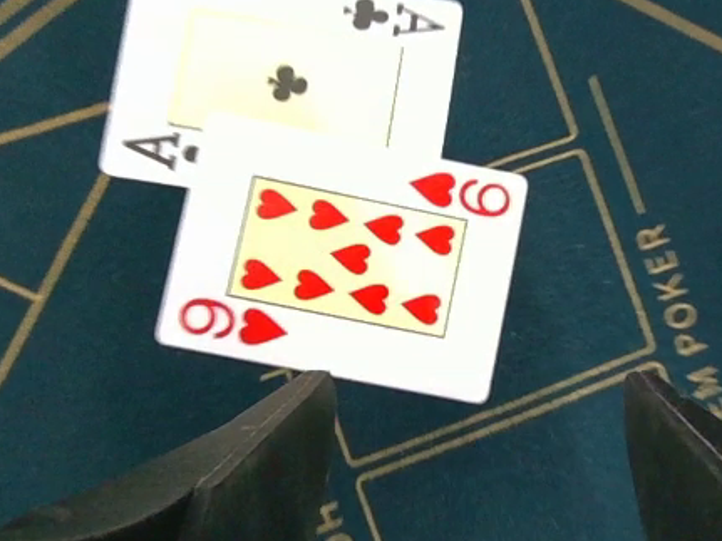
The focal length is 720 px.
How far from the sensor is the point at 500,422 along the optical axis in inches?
7.48

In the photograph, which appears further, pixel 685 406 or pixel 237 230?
pixel 237 230

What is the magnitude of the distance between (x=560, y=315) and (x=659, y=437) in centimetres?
8.0

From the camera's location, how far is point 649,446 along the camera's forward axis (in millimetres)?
121

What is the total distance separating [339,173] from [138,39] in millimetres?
64

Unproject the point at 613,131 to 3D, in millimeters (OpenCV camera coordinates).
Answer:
(71, -39, 195)

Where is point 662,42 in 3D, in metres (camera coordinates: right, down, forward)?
(0.086, -0.066, 0.196)

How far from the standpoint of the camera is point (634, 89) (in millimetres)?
195

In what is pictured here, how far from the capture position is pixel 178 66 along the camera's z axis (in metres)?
0.205

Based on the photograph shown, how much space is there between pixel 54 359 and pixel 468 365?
0.107m

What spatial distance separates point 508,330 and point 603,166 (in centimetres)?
5.3

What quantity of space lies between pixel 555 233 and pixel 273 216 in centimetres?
7.6

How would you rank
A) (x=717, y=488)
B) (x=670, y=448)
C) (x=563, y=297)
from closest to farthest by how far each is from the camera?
(x=717, y=488)
(x=670, y=448)
(x=563, y=297)

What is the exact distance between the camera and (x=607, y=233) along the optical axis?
192mm

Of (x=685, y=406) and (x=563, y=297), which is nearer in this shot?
(x=685, y=406)

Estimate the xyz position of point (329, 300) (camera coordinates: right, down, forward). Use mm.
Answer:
(-8, 8, 196)

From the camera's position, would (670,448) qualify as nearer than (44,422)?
Yes

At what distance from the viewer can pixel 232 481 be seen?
0.093m

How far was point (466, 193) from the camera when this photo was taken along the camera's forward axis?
196 millimetres

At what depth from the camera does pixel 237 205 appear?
0.658 feet

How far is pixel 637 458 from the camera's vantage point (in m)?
0.131

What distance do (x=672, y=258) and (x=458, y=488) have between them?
0.284 ft

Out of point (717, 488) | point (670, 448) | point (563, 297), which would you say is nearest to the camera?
point (717, 488)
